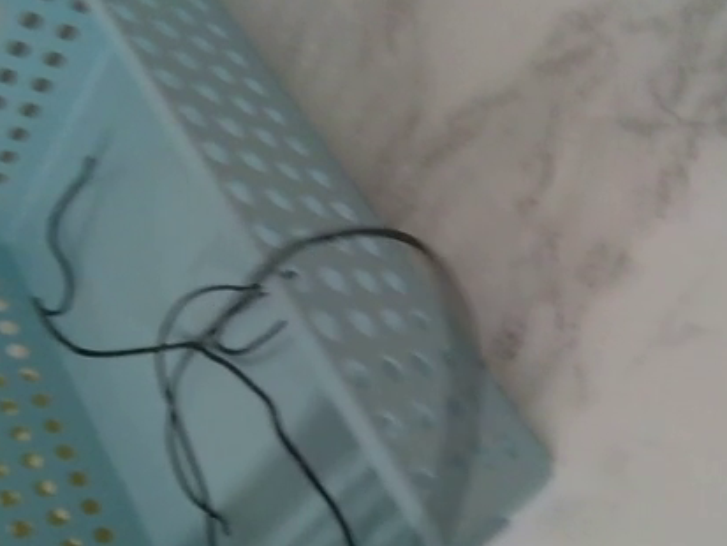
What's farther from the viewpoint: point (233, 330) or point (616, 182)?

Point (233, 330)

how far is it point (581, 124) to point (616, 182)
A rough figure will do.

20 millimeters

How much distance separates the camera from point (324, 187)? A rough figure will do.

224 millimeters

In this image, which is closer: point (551, 23) or point (60, 300)?

Point (551, 23)

Depth estimate for point (581, 124), please. A rough figure will do.

201 millimeters

How far off is point (173, 518) from whoever took this picture? A rough figure will do.

308 millimeters

